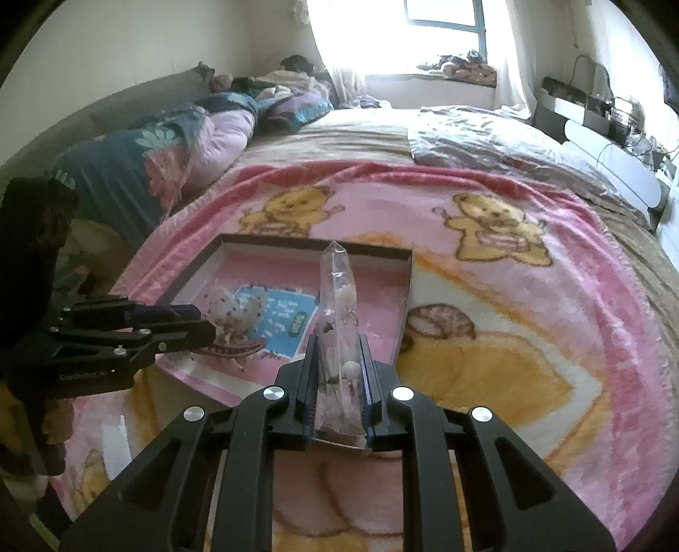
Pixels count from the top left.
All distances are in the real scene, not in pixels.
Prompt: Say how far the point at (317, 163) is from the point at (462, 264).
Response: ~41.2 centimeters

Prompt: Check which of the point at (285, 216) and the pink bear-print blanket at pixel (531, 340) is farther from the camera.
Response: It's the point at (285, 216).

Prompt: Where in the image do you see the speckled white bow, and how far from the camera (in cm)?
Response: (238, 314), 26.8 centimeters

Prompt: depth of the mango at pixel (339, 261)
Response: I can't find the mango in this picture.

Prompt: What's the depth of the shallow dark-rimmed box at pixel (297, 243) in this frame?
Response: That's 35.2 centimeters.

